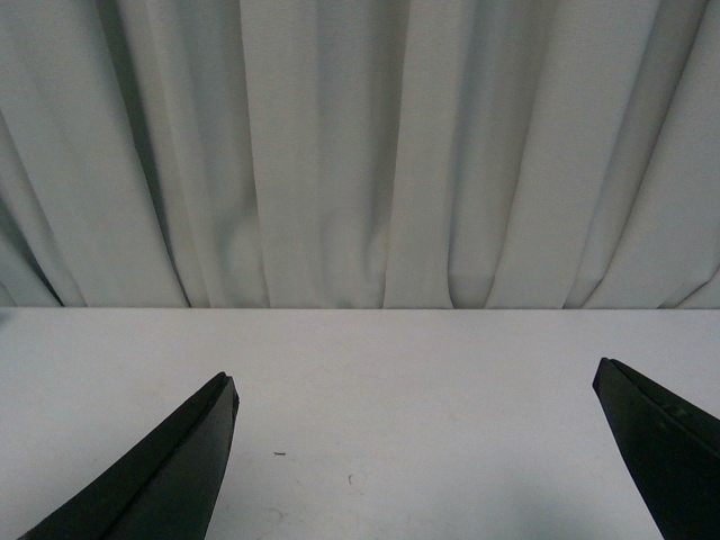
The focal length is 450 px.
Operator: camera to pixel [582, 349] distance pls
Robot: The depth of pixel [582, 349] is 50.0 cm.
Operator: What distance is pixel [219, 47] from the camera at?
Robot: Along the camera's viewing axis, pixel [219, 47] is 39.5 cm out.
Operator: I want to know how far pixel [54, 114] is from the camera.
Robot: Relative to the camera, pixel [54, 114] sits at a depth of 41.8 cm.
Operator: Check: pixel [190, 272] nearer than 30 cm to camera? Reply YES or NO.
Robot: NO
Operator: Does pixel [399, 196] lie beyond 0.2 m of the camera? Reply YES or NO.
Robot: YES
